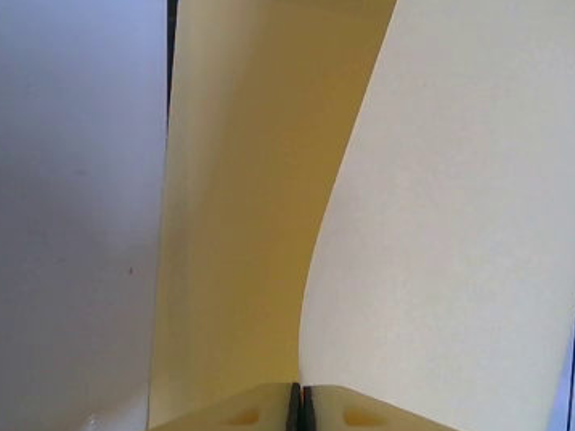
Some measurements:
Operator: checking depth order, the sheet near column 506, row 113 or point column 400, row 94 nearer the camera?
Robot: point column 400, row 94
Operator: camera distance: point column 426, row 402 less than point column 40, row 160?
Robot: No
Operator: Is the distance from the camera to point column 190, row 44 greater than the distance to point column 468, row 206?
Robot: No
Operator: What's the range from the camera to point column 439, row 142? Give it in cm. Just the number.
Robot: 14.0
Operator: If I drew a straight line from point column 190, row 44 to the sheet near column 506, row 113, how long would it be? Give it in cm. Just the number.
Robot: 9.1
